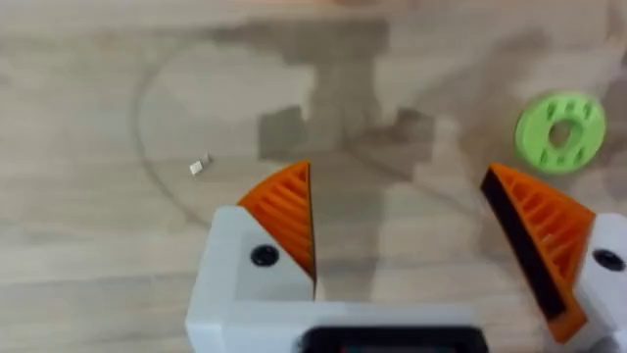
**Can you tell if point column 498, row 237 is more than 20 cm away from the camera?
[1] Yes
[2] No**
1

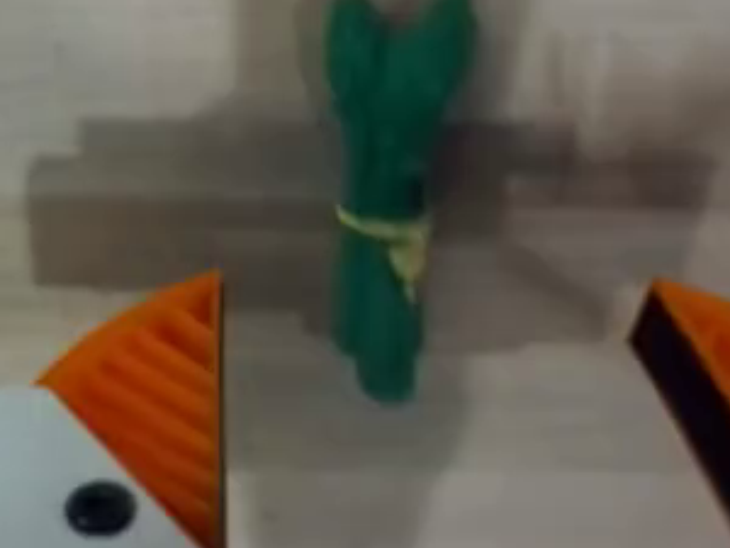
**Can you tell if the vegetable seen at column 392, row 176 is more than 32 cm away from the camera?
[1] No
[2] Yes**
1

